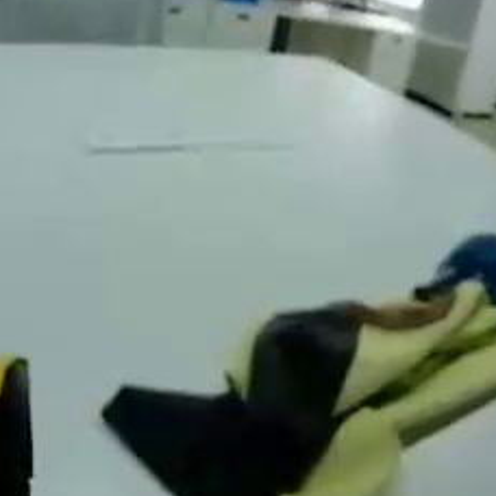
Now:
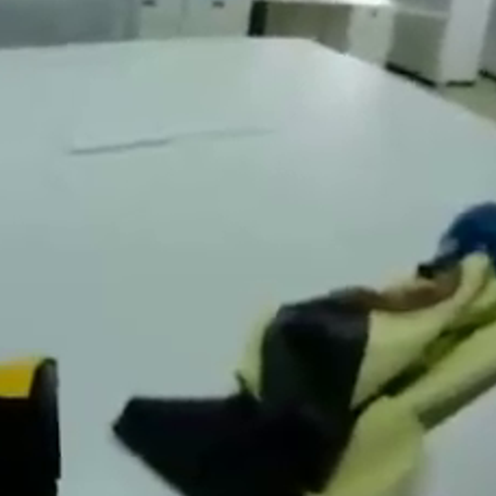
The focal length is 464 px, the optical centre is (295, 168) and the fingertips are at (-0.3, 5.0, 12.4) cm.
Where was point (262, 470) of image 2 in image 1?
[242, 469]
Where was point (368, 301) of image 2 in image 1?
[361, 315]
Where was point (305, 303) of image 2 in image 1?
[300, 313]
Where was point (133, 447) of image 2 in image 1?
[121, 434]
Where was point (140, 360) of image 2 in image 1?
[135, 356]
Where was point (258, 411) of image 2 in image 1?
[244, 411]
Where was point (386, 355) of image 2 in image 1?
[372, 369]
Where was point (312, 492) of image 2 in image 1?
[287, 494]
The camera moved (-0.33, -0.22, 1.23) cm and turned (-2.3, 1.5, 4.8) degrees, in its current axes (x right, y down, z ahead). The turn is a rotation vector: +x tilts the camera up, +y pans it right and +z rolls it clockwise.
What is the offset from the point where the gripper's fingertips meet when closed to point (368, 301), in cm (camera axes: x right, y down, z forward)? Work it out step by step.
Match in image 1: (361, 315)
Lens distortion: too large to triangulate
Depth: about 29.4 cm
Right of the camera: about 4.8 cm
Down from the camera: about 8.8 cm
From the fingertips = (right, down, depth) - fingertips = (4.8, 8.8, 29.4) - (-0.3, 5.0, 12.4) = (5.1, 3.8, 17.0) cm
Would closing now pinch that exact spot? no
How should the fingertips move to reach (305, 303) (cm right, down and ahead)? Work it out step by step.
Match in image 1: (300, 313)
Lens distortion: too large to triangulate
Depth: about 28.6 cm
Right of the camera: about 0.7 cm
Down from the camera: about 8.6 cm
From the fingertips = (right, down, depth) - fingertips = (0.7, 8.6, 28.6) - (-0.3, 5.0, 12.4) = (1.0, 3.6, 16.2) cm
Would closing now pinch that exact spot? no
